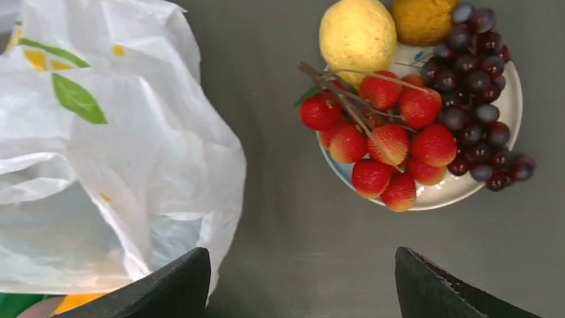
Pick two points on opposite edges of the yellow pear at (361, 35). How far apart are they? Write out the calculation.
Physical span ≈ 7.3 cm
Edges: (323, 58), (392, 17)
Span in the image = sqrt((392 - 323)^2 + (58 - 17)^2) = 80 px
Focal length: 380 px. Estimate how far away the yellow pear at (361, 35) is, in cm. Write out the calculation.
Depth = focal length * physical span / span in the image = 380 * 7.3 / 80 = 34.7 cm
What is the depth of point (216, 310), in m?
0.452
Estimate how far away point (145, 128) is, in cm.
33.2
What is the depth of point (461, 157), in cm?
36.0
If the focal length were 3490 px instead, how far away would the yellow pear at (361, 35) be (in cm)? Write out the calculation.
Depth = focal length * physical span / span in the image = 3490 * 7.3 / 80 = 318.5 cm
